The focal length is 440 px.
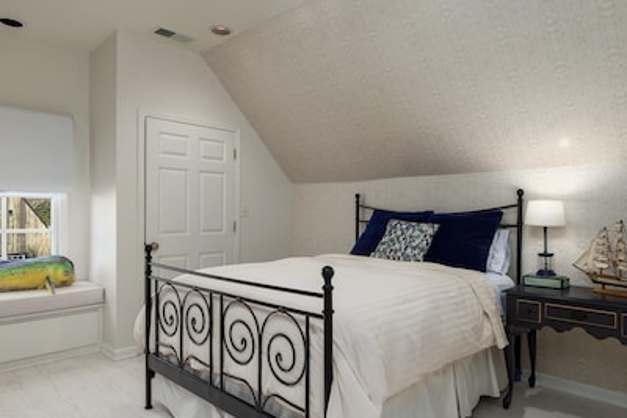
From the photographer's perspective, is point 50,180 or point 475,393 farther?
point 50,180

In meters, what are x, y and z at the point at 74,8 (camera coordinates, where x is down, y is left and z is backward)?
(-1.44, 1.70, -3.32)

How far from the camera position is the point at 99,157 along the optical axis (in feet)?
13.0

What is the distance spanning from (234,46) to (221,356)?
2.71 m

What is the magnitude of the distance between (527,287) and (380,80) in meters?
1.78

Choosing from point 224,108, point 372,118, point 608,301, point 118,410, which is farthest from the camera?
point 224,108

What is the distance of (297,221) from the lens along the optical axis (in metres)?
4.98

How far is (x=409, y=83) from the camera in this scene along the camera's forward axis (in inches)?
124

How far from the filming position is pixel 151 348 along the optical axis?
108 inches

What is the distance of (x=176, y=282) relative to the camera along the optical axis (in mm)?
2563

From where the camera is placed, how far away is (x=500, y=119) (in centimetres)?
295

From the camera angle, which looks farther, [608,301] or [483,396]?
[483,396]

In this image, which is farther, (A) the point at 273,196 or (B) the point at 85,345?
(A) the point at 273,196

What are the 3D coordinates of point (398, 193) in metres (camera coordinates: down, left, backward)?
(-0.14, -0.79, -3.98)

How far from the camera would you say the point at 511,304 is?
257 centimetres

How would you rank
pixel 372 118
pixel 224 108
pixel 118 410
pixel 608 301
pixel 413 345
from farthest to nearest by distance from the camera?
pixel 224 108
pixel 372 118
pixel 118 410
pixel 608 301
pixel 413 345

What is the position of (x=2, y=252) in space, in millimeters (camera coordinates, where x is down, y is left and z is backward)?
(371, 2584, -3848)

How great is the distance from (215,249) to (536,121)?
2990 mm

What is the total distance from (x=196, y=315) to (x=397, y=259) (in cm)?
151

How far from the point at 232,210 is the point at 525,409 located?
120 inches

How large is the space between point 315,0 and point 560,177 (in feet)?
6.85

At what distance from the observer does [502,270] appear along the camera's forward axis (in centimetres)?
303

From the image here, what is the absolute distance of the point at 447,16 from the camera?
2619 mm
